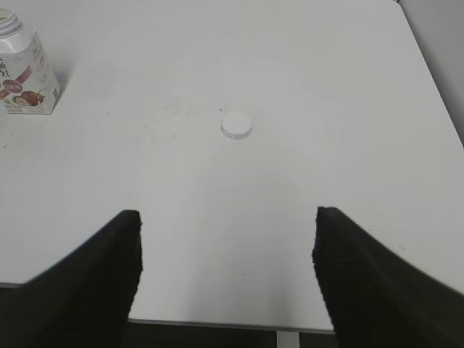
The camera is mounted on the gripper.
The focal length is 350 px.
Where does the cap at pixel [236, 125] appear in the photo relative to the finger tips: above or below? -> above
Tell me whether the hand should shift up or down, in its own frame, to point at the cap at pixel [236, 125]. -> down
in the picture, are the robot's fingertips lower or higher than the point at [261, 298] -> higher
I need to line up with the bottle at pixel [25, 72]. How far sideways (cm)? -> 21.8 to the left
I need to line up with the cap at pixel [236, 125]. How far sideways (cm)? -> 1.4 to the right
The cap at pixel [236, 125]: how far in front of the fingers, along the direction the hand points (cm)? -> 32.1
